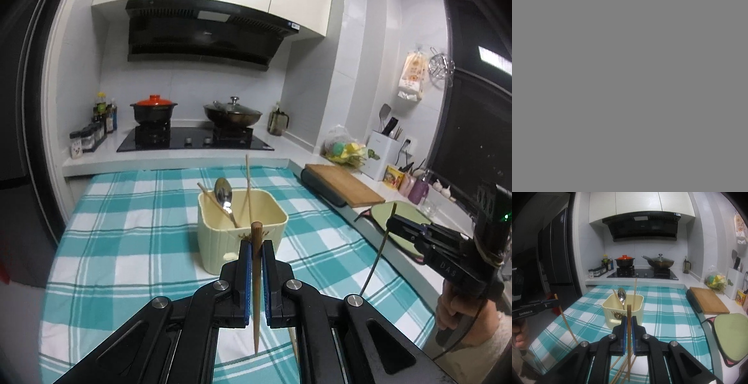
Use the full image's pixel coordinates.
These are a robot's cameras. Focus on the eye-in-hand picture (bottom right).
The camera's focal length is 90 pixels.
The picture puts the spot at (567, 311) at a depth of 52.6 cm.
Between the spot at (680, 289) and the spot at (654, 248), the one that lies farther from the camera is the spot at (654, 248).
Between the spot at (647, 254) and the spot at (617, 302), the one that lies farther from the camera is the spot at (647, 254).
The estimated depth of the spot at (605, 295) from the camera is 71.7 cm.
